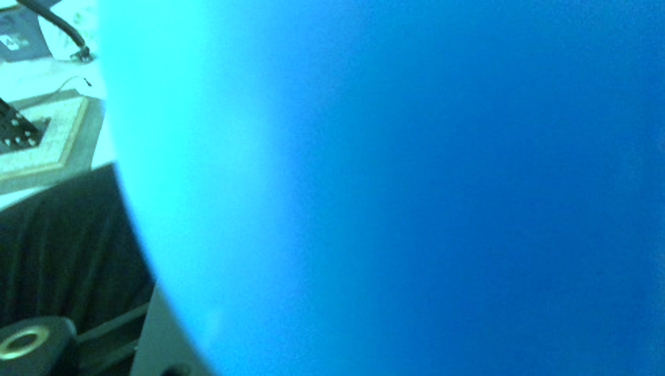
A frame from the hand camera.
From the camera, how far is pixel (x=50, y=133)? Depth: 1.4 metres.
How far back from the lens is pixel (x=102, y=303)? Depth: 0.4 metres.
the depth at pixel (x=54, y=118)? It's about 1.4 metres away.
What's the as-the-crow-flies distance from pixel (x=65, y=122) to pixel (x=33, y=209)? That's roughly 1.4 metres.
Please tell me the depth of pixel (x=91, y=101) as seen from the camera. Around 1.5 metres.
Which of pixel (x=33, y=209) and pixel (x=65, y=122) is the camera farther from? pixel (x=65, y=122)
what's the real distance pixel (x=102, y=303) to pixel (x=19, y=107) Looks like 1.7 metres.
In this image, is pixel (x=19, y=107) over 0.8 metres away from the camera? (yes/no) yes
